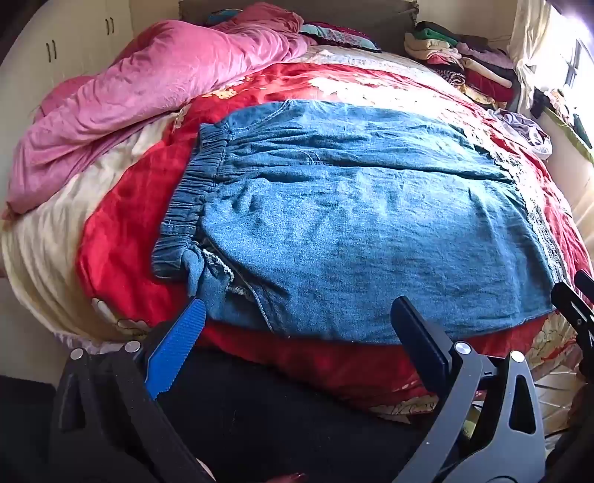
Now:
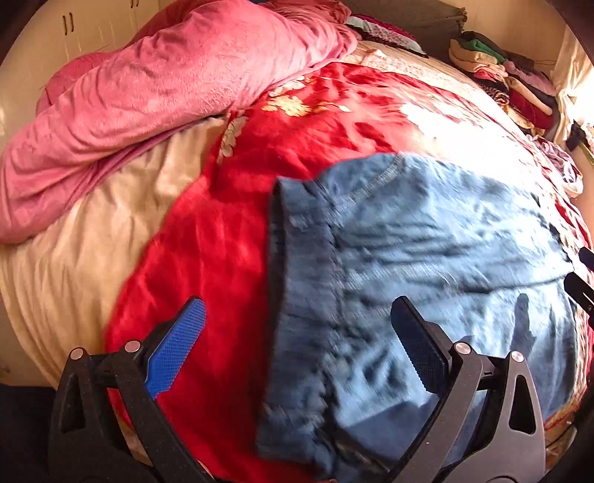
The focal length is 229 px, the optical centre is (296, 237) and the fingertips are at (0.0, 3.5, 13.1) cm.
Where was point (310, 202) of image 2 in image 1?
[215, 132]
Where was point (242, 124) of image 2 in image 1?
[188, 107]
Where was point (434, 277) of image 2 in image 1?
[296, 152]
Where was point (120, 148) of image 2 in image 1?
[109, 132]
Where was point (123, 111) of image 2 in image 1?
[112, 106]
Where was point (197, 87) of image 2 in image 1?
[159, 88]
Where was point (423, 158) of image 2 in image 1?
[308, 100]
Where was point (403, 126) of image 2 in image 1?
[303, 89]
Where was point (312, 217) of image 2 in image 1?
[215, 138]
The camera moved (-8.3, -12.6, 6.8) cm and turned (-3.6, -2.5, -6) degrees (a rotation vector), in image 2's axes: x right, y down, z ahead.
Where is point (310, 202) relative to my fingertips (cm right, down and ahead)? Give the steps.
In image 1: (215, 132)
Lens distortion: too large to triangulate
Depth ≈ 17.3 cm
Right of the camera = (x - centre x) · depth / focal length = (310 - 296) · 17.3 / 229 = 1.1 cm
Down from the camera = (y - centre y) · depth / focal length = (202 - 237) · 17.3 / 229 = -2.6 cm
From the fingertips = (right, down, depth) - fingertips = (1.1, -2.6, 17.3) - (0.0, 3.5, 13.1) = (1.1, -6.1, 4.2) cm
Would the fingertips close on that exact spot? no
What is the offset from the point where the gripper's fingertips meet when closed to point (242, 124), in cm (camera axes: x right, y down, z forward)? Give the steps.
In image 1: (188, 107)
Lens distortion: too large to triangulate
Depth ≈ 23.9 cm
Right of the camera ≈ -6.2 cm
Down from the camera ≈ -13.1 cm
From the fingertips = (right, down, depth) - fingertips = (-6.2, -13.1, 23.9) - (0.0, 3.5, 13.1) = (-6.2, -16.6, 10.8) cm
Would the fingertips close on that exact spot? no
